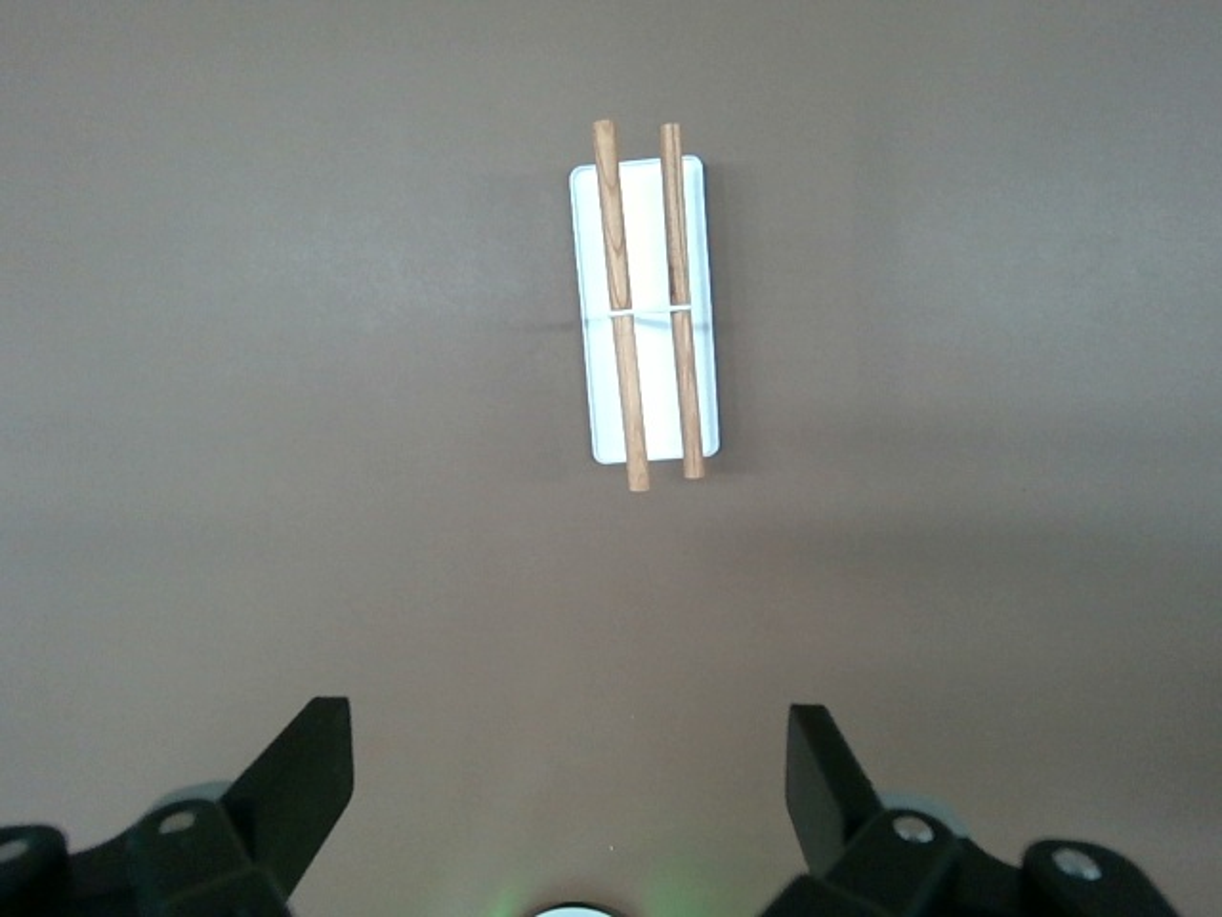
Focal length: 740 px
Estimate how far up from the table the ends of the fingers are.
Approx. 47.4 cm.
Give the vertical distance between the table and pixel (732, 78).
Approx. 0.0 cm.
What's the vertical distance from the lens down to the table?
Approx. 62.5 cm.
